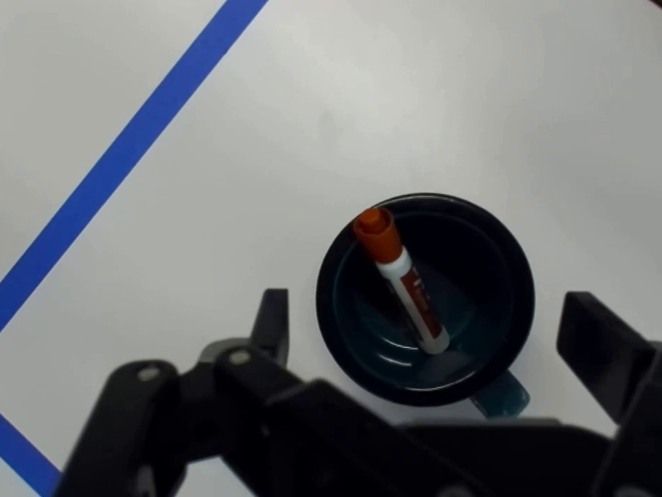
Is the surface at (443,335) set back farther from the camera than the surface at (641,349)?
Yep
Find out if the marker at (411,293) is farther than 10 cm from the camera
Yep
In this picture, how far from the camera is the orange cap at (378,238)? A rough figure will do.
23 cm
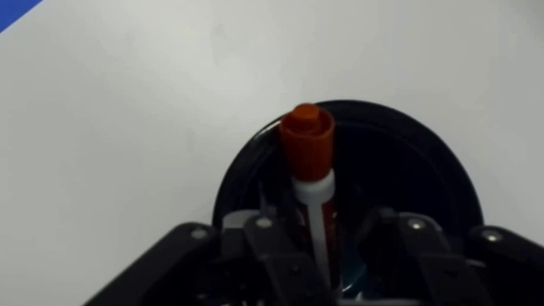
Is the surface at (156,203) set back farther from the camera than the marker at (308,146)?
Yep
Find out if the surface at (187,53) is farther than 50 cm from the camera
Nope
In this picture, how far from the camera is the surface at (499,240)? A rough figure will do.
12 cm
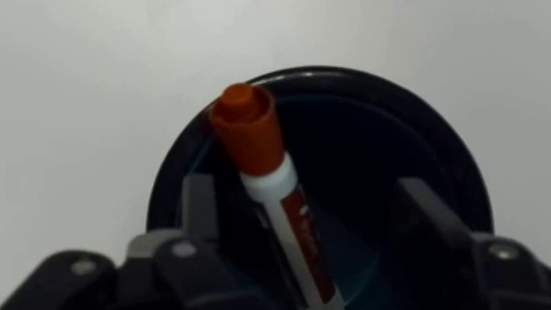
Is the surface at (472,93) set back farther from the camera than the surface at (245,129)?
Yep
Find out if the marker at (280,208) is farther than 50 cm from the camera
Nope
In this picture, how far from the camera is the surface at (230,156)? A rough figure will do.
20 cm
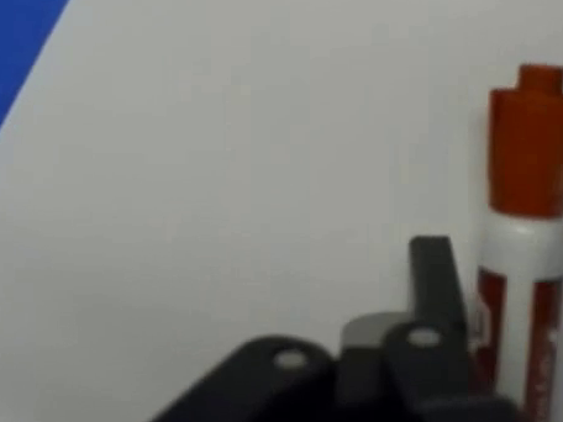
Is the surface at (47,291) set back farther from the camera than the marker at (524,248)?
Yep
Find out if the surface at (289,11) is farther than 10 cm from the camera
Yep
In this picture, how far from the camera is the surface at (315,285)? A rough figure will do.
20 cm
